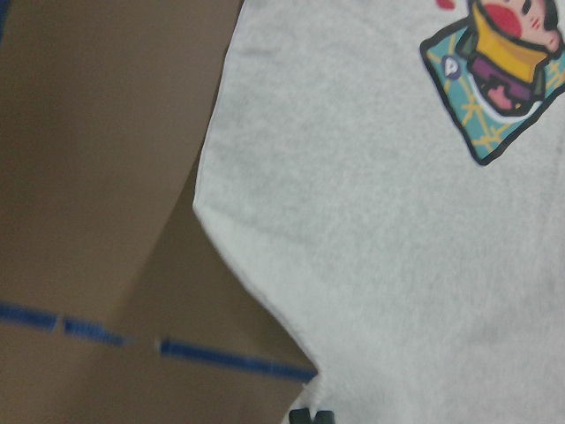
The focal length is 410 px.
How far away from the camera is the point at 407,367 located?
379 mm

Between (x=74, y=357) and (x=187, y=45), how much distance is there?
24.0 cm

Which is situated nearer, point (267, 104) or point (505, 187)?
point (267, 104)

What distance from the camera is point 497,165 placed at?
43.1 centimetres

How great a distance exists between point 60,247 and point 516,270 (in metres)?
0.427

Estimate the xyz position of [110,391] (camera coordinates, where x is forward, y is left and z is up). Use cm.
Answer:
(28.7, 12.0, -12.4)

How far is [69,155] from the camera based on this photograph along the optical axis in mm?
283

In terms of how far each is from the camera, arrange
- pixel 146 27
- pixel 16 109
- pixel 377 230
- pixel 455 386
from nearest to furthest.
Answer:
pixel 16 109 → pixel 146 27 → pixel 377 230 → pixel 455 386

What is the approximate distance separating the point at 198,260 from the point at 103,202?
79 millimetres

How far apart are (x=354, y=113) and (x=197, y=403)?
0.893ft

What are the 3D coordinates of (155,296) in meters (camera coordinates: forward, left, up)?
(0.301, 0.093, -0.060)

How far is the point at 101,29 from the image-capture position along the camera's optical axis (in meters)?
0.292

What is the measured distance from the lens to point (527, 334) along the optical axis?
1.423 feet

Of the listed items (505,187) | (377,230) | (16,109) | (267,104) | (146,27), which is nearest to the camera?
(16,109)

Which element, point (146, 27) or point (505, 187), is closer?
point (146, 27)

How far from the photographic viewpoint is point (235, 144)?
1.073ft

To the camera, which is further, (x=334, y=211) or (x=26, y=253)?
(x=334, y=211)

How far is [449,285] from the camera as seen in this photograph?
1.311 feet

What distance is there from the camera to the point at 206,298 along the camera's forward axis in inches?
12.35

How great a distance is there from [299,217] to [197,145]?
0.334ft

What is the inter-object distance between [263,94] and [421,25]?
0.186m

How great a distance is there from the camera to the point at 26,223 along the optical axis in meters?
0.272

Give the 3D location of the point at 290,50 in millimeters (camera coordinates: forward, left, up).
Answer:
(347, -6, 138)
